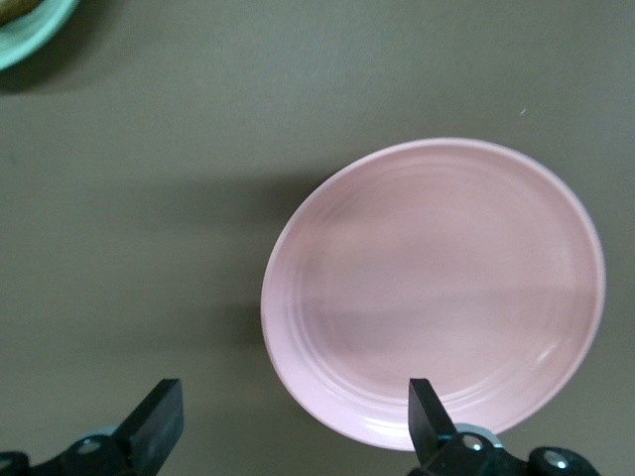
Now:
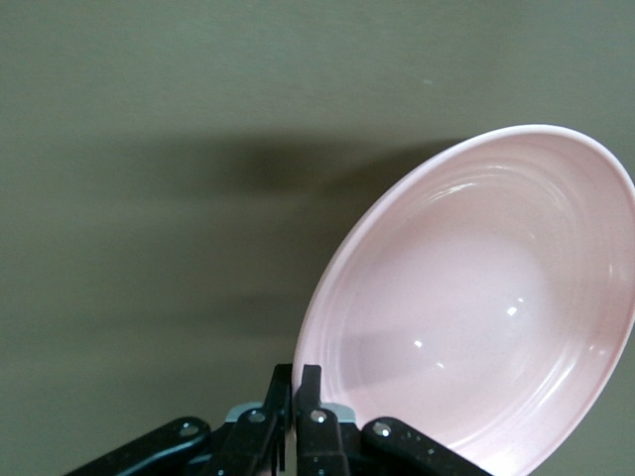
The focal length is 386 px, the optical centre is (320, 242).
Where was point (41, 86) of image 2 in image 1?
[199, 129]
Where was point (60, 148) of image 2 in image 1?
[208, 179]
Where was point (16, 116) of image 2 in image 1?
[177, 154]
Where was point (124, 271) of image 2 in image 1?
[250, 284]
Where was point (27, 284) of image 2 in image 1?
[168, 296]
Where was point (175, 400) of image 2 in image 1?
[283, 406]
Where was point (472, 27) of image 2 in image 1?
[565, 65]
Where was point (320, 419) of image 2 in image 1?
on the gripper
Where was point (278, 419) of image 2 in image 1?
on the gripper
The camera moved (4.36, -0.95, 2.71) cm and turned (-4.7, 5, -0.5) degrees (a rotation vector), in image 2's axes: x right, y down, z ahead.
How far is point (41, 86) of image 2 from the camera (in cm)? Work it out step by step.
Same point in image 1: (199, 129)
Lens distortion: small
Without the rotation = (199, 129) rotated by (4.7, -5, 0.5) degrees = (158, 88)
Shift in x = 158 - 41 = 117 px
Pixels from centre = 158 - 320 = -162 px
Depth = (focal length * move right - pixels from centre * move ahead) / shift = (386 * 4.36 - (-162) * 2.71) / 117 = (1682.96 - (-439.02)) / 117 = 2121.98 / 117 = 18.1 cm
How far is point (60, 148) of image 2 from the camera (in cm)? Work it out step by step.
Same point in image 1: (208, 179)
Lens distortion: small
Without the rotation = (208, 179) rotated by (4.7, -5, 0.5) degrees = (169, 142)
Shift in x = 169 - 60 = 109 px
Pixels from centre = 169 - 320 = -151 px
Depth = (focal length * move right - pixels from centre * move ahead) / shift = (386 * 4.36 - (-151) * 2.71) / 109 = (1682.96 - (-409.21)) / 109 = 2092.17 / 109 = 19.2 cm
